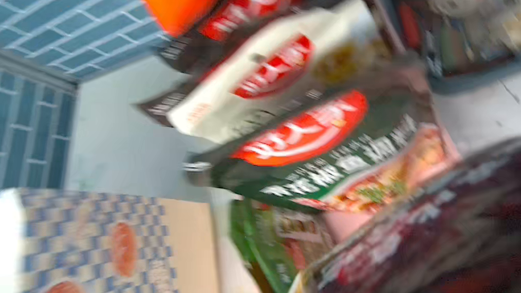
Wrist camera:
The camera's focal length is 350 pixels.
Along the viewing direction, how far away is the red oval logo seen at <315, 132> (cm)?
26.5 centimeters
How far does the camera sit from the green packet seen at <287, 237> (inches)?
14.8 inches
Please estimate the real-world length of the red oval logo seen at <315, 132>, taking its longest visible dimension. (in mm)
102 millimeters
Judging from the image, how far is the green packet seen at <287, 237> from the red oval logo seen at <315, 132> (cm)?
15.7 centimeters
